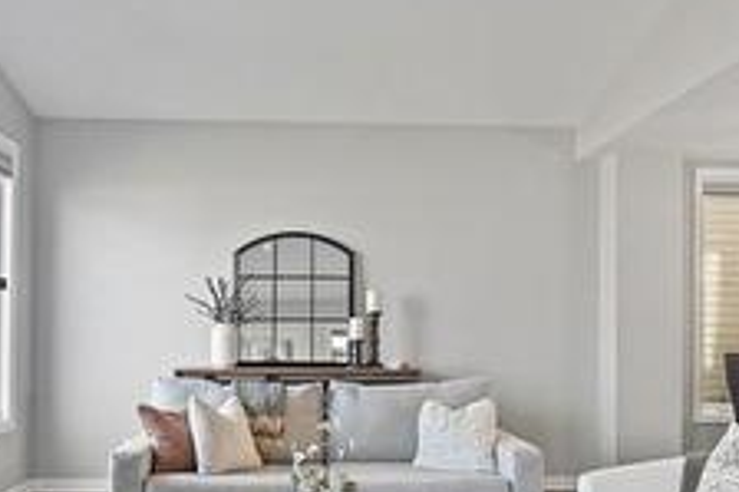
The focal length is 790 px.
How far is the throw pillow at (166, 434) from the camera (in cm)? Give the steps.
Edges: (160, 406), (177, 473)
True span ≈ 33.7 cm
Span in pixels = √((177 − 160)² + (473 − 406)²) = 69 px
Distance from the camera = focal length × true span / span in pixels = 790 × 33.7 / 69 = 385.8 cm
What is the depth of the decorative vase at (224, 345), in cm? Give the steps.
Edges: (224, 322), (224, 369)
True span ≈ 32.6 cm
Span in pixels = 369 − 322 = 47 px
Distance from the camera = focal length × true span / span in pixels = 790 × 32.6 / 47 = 548.0 cm
